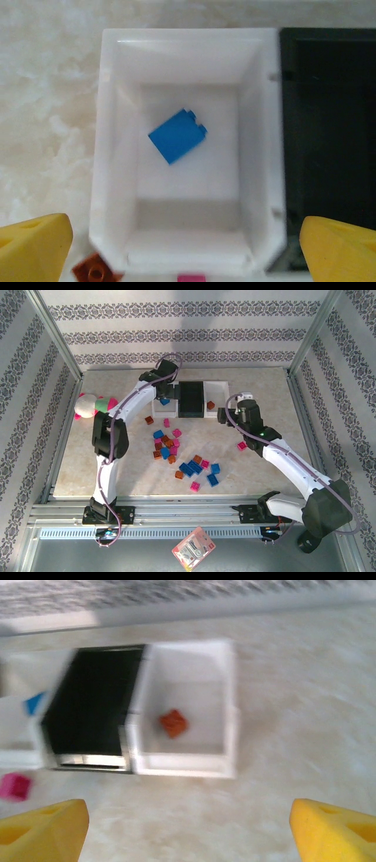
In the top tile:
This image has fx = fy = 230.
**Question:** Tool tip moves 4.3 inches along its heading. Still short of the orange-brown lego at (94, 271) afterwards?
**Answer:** No

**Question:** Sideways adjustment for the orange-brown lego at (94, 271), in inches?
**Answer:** left by 3.1

